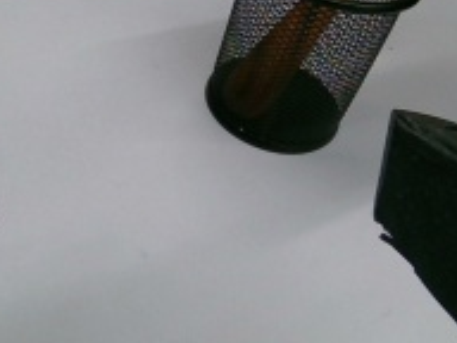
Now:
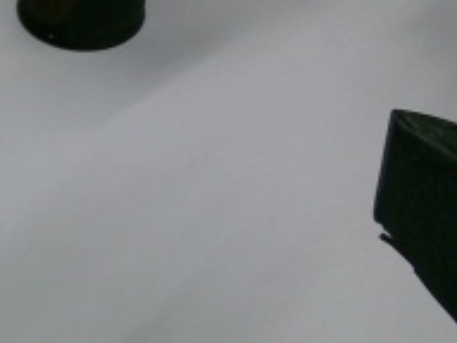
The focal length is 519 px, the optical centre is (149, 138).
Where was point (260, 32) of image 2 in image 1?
hidden
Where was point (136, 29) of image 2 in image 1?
[325, 142]
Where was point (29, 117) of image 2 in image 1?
[204, 212]
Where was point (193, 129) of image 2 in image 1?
[379, 267]
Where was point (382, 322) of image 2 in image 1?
out of view
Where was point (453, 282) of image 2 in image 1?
on the gripper
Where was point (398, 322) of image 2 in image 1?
out of view
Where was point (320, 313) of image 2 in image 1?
out of view
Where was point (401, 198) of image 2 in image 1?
on the gripper
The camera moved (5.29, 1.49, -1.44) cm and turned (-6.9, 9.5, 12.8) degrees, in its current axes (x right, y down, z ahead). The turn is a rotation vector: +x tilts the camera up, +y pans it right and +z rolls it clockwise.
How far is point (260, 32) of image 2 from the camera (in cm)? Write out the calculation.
In image 1: hidden, so can't triangulate
Depth ≈ 35.0 cm
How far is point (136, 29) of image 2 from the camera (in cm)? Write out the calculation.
In image 1: (325, 142)
Lens distortion: small
With the camera's turn undone = (325, 142) rotated by (6.9, -9.5, -12.8) degrees = (225, 52)
Disparity in x = 225 − 136 = 89 px
Pixels from centre = 225 − 149 = 76 px
Depth = (focal length × move right − pixels from centre × move ahead) ÷ disparity = (519 × 5.29 − 76 × (-1.44)) ÷ 89 = (2745.51 − (-109.44)) ÷ 89 = 2854.95 ÷ 89 = 32.1 cm
